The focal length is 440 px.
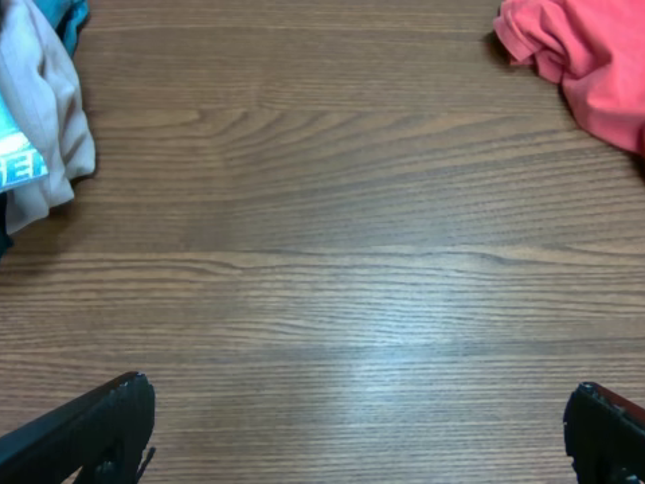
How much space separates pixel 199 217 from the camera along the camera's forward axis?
0.334 metres

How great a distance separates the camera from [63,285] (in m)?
0.317

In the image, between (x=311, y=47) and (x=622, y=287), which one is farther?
(x=311, y=47)

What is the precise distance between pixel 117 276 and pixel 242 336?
9.9cm

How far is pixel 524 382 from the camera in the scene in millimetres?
291

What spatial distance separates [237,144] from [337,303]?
0.151 metres

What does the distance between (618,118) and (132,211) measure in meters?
0.396

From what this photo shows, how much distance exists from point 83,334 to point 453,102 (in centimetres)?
33.4

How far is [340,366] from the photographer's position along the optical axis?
0.297 meters

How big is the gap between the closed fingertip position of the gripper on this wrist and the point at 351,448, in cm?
21.0

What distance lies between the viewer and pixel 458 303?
0.310 m

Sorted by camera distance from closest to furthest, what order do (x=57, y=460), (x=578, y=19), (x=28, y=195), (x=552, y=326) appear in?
(x=57, y=460), (x=28, y=195), (x=552, y=326), (x=578, y=19)

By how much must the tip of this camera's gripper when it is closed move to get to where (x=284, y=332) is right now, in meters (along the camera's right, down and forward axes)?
(-0.034, 0.029, 0.210)

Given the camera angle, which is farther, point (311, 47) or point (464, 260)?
point (311, 47)

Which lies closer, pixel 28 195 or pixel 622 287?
pixel 28 195

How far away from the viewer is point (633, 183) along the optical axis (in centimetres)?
34.3

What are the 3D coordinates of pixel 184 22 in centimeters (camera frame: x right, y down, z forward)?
(-12.1, -19.5, 39.8)

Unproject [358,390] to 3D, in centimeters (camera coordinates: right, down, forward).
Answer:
(2.4, 10.0, 29.1)

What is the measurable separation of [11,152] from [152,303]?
0.127 m

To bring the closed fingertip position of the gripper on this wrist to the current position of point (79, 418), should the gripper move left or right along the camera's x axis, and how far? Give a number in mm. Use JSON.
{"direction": "left", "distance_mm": 48}

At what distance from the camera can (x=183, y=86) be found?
0.374 metres

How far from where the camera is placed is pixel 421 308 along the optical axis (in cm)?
31.0

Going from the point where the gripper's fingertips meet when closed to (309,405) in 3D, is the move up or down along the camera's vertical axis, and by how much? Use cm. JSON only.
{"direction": "down", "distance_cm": 7.3}

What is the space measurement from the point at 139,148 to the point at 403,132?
0.211m

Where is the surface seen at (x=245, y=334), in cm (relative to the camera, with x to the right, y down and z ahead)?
(-5.2, 6.3, 30.5)

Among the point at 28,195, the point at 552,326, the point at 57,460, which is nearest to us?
the point at 57,460

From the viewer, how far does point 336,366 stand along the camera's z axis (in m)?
0.297
